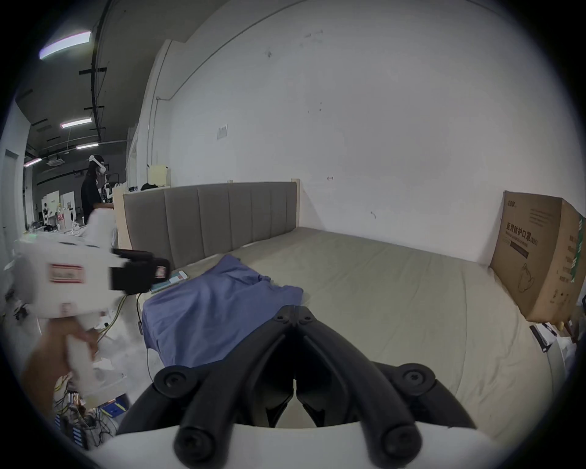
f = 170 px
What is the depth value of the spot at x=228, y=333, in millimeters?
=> It's roughly 358 mm from the lens.
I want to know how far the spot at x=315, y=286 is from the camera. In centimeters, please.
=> It's roughly 58.2 cm from the lens.
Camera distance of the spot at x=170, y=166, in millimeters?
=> I'd say 2959 mm.
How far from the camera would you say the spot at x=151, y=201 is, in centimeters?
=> Around 51.7 cm.
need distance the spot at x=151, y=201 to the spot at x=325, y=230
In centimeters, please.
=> 111.7 cm or so.
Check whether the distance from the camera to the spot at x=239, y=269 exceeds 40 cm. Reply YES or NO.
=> YES
